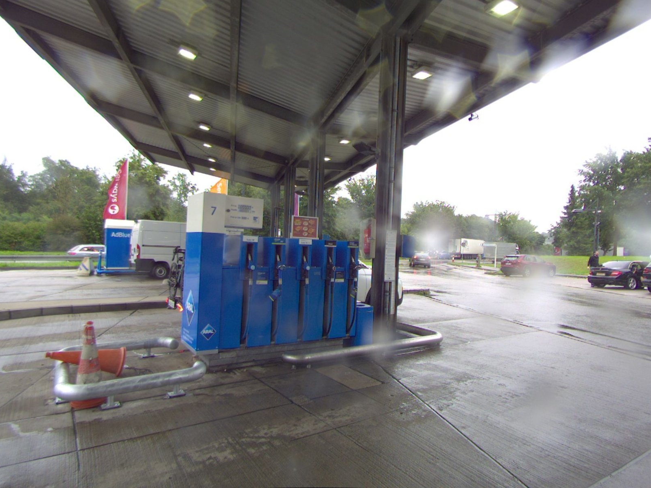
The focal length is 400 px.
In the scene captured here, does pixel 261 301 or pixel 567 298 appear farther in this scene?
pixel 567 298

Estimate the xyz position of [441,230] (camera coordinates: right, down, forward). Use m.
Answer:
(22.48, -2.51, 78.23)

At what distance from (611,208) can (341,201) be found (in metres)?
32.9

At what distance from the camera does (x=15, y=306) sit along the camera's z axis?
7638 millimetres

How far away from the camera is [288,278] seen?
5.23 metres

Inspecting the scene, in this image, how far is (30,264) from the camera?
21055mm

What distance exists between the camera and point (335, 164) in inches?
758

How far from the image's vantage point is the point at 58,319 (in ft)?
23.7

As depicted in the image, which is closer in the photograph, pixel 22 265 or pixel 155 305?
pixel 155 305

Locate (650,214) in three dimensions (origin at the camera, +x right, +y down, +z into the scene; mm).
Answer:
(40827, -3547, 51216)

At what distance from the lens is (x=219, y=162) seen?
2164 centimetres

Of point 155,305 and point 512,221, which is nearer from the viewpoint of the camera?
point 155,305

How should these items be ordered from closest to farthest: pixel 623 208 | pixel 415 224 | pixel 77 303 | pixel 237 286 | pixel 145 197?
pixel 237 286 → pixel 77 303 → pixel 145 197 → pixel 623 208 → pixel 415 224

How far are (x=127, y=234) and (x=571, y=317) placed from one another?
58.7 ft

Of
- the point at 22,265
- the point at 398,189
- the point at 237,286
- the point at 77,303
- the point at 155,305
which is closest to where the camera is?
the point at 237,286

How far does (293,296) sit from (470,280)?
1567 centimetres

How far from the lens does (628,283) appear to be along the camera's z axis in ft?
66.2

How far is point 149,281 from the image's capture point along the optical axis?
48.8 ft

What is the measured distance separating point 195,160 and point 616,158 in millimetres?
51597

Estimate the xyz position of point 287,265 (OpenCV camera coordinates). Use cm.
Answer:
(-50, 27, 517)

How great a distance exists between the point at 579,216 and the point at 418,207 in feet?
110

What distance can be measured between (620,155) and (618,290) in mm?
41107

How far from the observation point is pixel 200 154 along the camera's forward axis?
20828 millimetres
